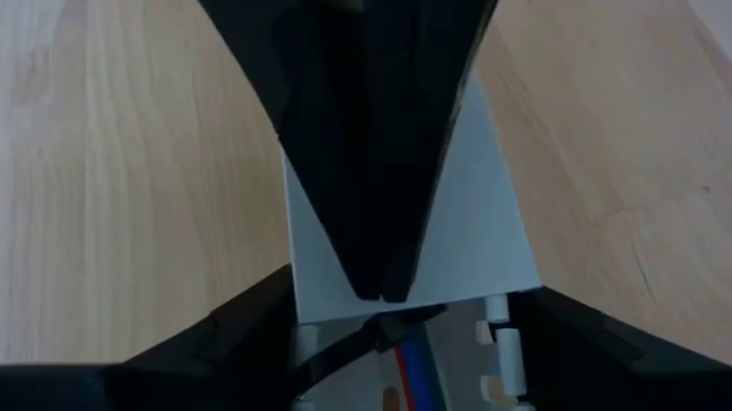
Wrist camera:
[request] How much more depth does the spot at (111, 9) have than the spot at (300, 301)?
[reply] 0.088 meters
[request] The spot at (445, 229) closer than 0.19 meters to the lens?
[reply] Yes
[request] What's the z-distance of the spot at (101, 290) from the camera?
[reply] 0.127 meters
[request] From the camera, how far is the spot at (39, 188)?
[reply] 0.141 meters
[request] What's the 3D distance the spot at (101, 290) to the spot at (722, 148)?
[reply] 0.224 meters
